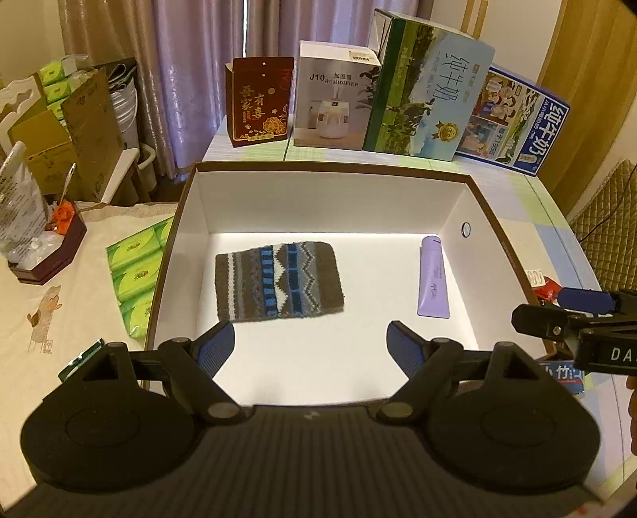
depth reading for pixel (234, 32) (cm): 96
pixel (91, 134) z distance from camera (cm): 71
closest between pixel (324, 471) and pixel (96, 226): pixel (324, 471)
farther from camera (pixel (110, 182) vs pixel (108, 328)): pixel (110, 182)
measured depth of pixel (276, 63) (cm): 40
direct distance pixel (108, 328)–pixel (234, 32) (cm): 118
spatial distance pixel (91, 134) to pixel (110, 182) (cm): 21
